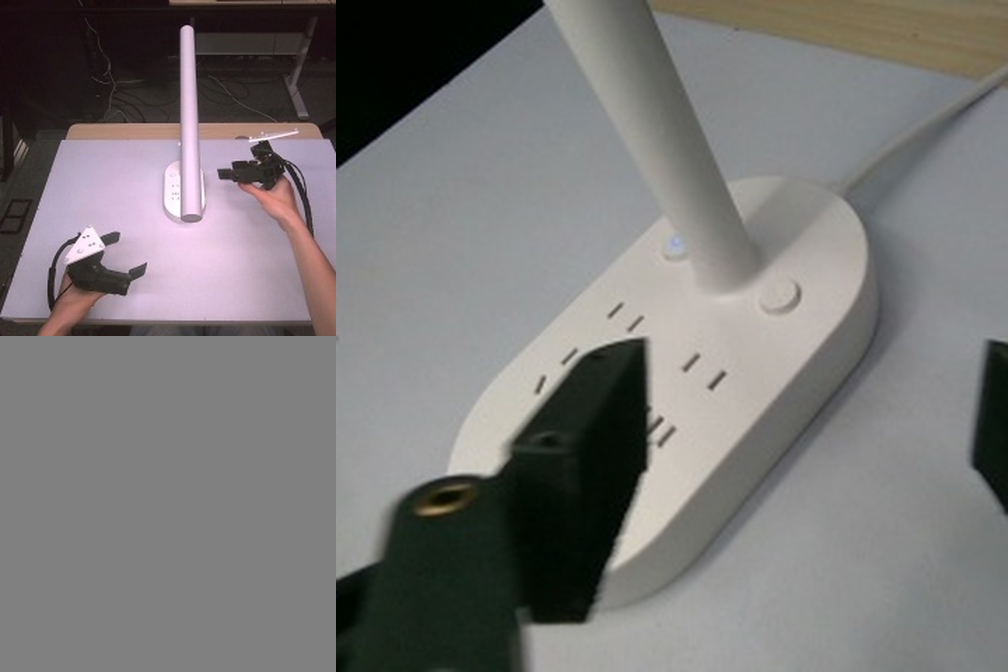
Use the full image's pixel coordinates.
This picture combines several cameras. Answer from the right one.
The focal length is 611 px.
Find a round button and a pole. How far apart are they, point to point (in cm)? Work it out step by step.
Round button: pixel (777, 295), depth: about 20.8 cm
Pole: pixel (651, 127), depth: about 16.4 cm
Gap in the image plane: about 5.5 cm
Depth gap = 20.8 - 16.4 = 4.4 cm
Straight-line distance = sqrt(gap in the image plane^2 + depth gap^2) = sqrt(5.5^2 + 4.4^2) = 7.0 cm
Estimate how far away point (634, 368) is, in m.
0.10
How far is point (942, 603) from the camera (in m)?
0.17
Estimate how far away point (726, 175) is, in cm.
30.3
